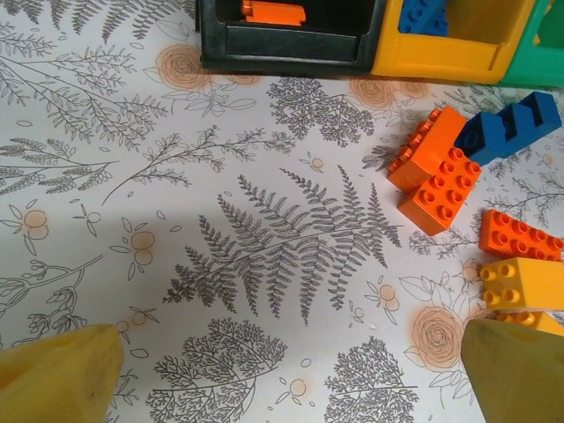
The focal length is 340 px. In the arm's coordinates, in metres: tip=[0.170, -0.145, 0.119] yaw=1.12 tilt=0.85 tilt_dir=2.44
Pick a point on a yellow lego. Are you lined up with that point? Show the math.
Yellow lego: pixel (517, 284)
Spot straight below the gripper: (238, 340)
Offset right in the image ≈ 0.173 m
Offset up in the image ≈ 0.030 m
Image right, in the arm's axes = (cos(yaw), sin(yaw)) = (cos(1.12), sin(1.12)) = (0.436, 0.900)
Image up, in the arm's axes = (-sin(yaw), cos(yaw)) = (-0.900, 0.436)
Move = offset right * image right + offset up * image up = 0.173 * (0.436, 0.900) + 0.030 * (-0.900, 0.436) = (0.048, 0.169) m
Goal = tip + move = (0.170, -0.145) + (0.048, 0.169) = (0.218, 0.024) m
Distance to move = sqrt(0.048^2 + 0.169^2) = 0.176 m
Lined up (within 0.02 m)? 0.176 >= 0.02, so no
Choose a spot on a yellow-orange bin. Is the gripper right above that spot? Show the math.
Yellow-orange bin: pixel (477, 52)
Spot straight below the gripper: (238, 340)
Offset right in the image ≈ 0.171 m
Offset up in the image ≈ 0.206 m
Image right, in the arm's axes = (cos(yaw), sin(yaw)) = (cos(1.12), sin(1.12)) = (0.436, 0.900)
Image up, in the arm's axes = (-sin(yaw), cos(yaw)) = (-0.900, 0.436)
Move = offset right * image right + offset up * image up = 0.171 * (0.436, 0.900) + 0.206 * (-0.900, 0.436) = (-0.111, 0.244) m
Goal = tip + move = (0.170, -0.145) + (-0.111, 0.244) = (0.059, 0.099) m
Distance to move = sqrt((-0.111)^2 + 0.244^2) = 0.268 m
Lined up (within 0.02 m)? 0.268 >= 0.02, so no
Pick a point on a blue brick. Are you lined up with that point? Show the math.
Blue brick: pixel (480, 140)
Spot straight below the gripper: (238, 340)
Offset right in the image ≈ 0.172 m
Offset up in the image ≈ 0.136 m
Image right, in the arm's axes = (cos(yaw), sin(yaw)) = (cos(1.12), sin(1.12)) = (0.436, 0.900)
Image up, in the arm's axes = (-sin(yaw), cos(yaw)) = (-0.900, 0.436)
Move = offset right * image right + offset up * image up = 0.172 * (0.436, 0.900) + 0.136 * (-0.900, 0.436) = (-0.047, 0.214) m
Goal = tip + move = (0.170, -0.145) + (-0.047, 0.214) = (0.123, 0.069) m
Distance to move = sqrt((-0.047)^2 + 0.214^2) = 0.219 m
Lined up (within 0.02 m)? 0.219 >= 0.02, so no
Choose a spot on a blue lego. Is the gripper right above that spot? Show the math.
Blue lego: pixel (419, 13)
Spot straight below the gripper: (238, 340)
Offset right in the image ≈ 0.127 m
Offset up in the image ≈ 0.237 m
Image right, in the arm's axes = (cos(yaw), sin(yaw)) = (cos(1.12), sin(1.12)) = (0.436, 0.900)
Image up, in the arm's axes = (-sin(yaw), cos(yaw)) = (-0.900, 0.436)
Move = offset right * image right + offset up * image up = 0.127 * (0.436, 0.900) + 0.237 * (-0.900, 0.436) = (-0.158, 0.218) m
Goal = tip + move = (0.170, -0.145) + (-0.158, 0.218) = (0.012, 0.073) m
Distance to move = sqrt((-0.158)^2 + 0.218^2) = 0.269 m
Lined up (within 0.02 m)? 0.269 >= 0.02, so no
